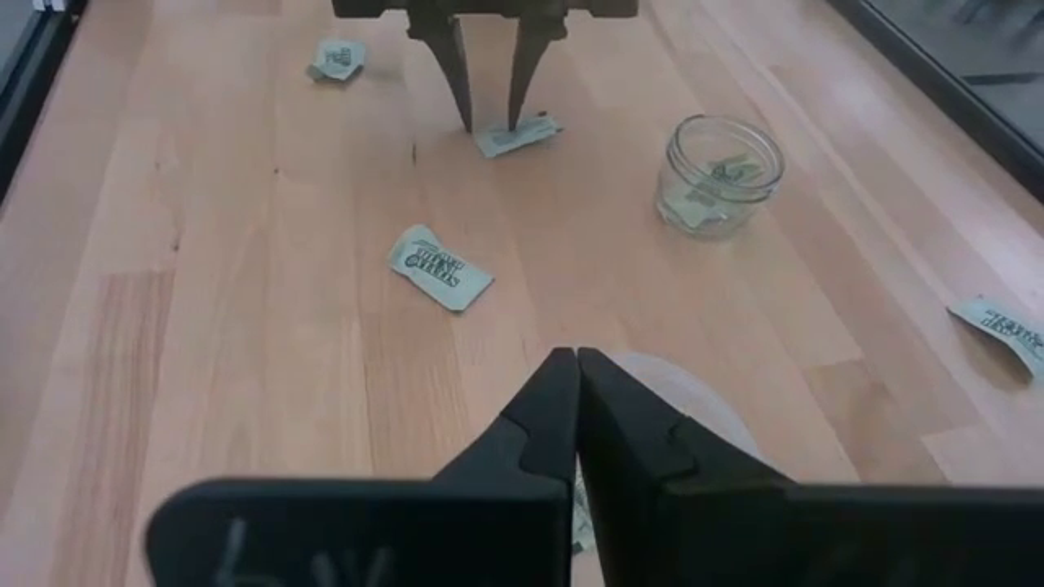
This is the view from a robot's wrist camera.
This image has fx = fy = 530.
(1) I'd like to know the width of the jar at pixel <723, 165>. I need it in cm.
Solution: Approximately 6.5 cm
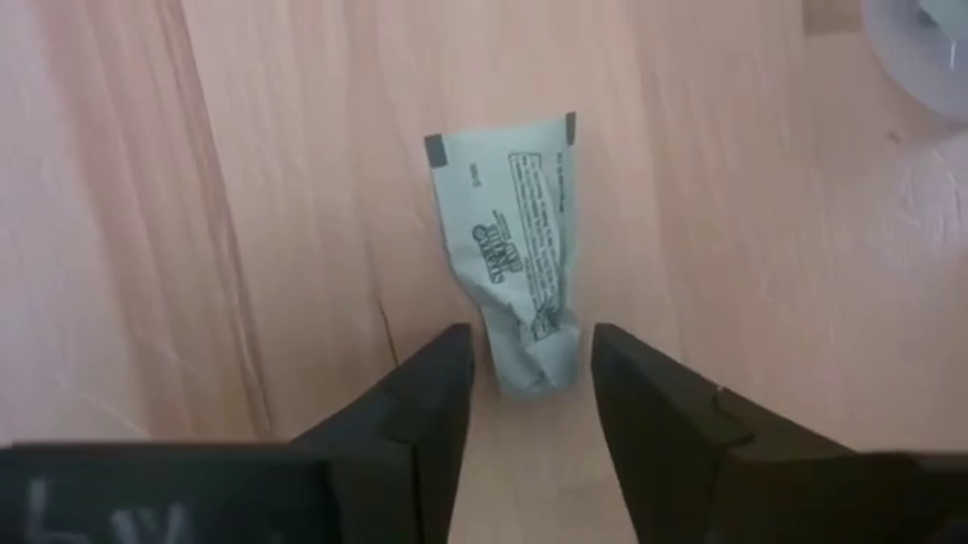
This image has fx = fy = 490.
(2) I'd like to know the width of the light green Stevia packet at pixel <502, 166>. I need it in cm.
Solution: Approximately 2.6 cm
